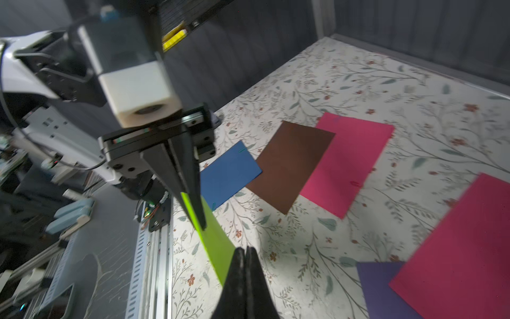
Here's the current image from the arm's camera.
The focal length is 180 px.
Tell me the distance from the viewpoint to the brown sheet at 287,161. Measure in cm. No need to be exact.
43 centimeters
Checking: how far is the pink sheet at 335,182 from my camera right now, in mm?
349 millimeters
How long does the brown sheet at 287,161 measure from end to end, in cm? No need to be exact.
21 centimeters
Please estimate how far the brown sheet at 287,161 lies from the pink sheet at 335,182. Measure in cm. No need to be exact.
12 centimeters
